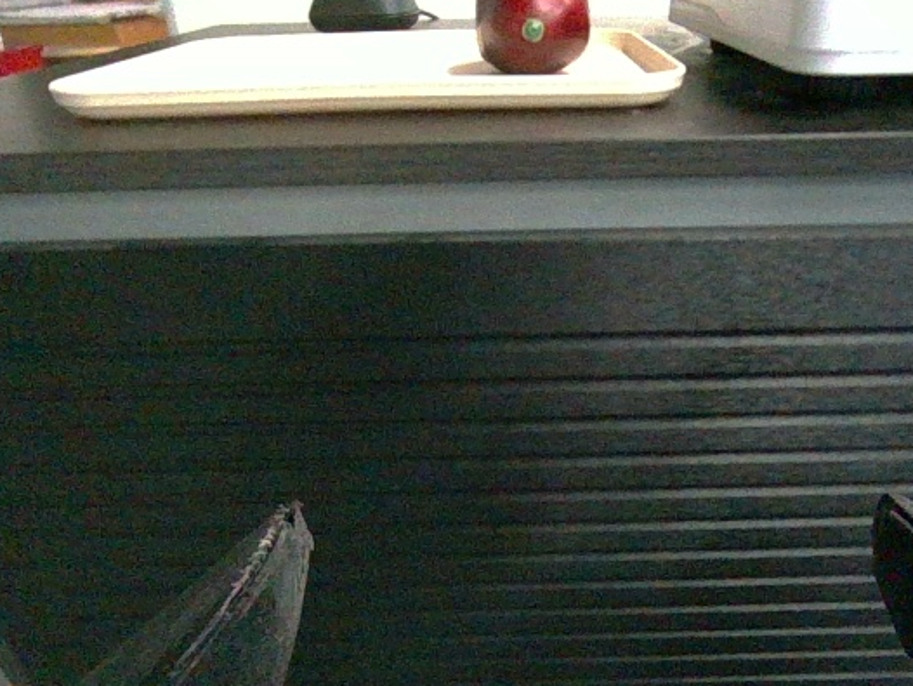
- how far do my fingers have to go to hit the mango, each way
A) left: 0.3 centimetres, up: 4.6 centimetres, forward: 30.5 centimetres
B) left: 0.3 centimetres, down: 4.6 centimetres, forward: 30.5 centimetres
- A) left: 0.3 centimetres, up: 4.6 centimetres, forward: 30.5 centimetres
